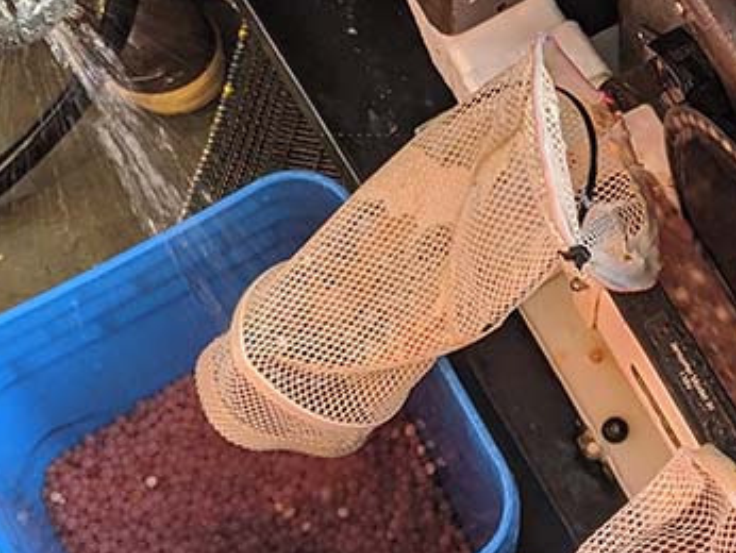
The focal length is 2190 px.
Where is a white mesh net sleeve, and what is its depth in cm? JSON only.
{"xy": [426, 262], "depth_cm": 128.8}
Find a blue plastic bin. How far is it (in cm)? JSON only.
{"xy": [111, 373], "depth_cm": 153.1}
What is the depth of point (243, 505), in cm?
151.2
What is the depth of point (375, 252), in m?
1.304
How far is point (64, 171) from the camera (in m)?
1.719
